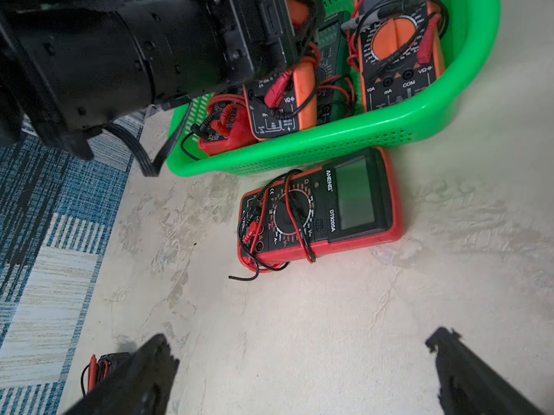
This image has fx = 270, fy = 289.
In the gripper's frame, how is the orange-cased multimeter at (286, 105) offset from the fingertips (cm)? Left 1.6 cm; up 4.5 cm; forward 19.8 cm.
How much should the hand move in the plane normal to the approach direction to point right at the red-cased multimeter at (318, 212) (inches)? Right 0.6 in; down 1.9 in.
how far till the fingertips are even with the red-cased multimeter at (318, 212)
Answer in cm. 17.9 cm.
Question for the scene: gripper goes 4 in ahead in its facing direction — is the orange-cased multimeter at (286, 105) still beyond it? Yes.
